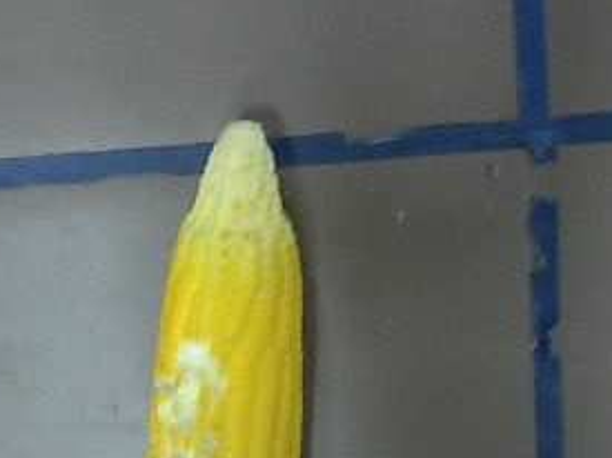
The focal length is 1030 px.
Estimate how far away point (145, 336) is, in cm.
35.7
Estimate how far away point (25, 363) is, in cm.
35.9
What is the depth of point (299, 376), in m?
0.334
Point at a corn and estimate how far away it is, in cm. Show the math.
Location: (223, 452)
Opposite edges: (154, 397), (300, 405)
Size in pixels = √((300 - 154)² + (405 - 397)²) = 146 px
Real size ≈ 4.7 cm
Depth = focal length · real size / size in pixels = 1030 · 4.7 / 146 = 33.2 cm
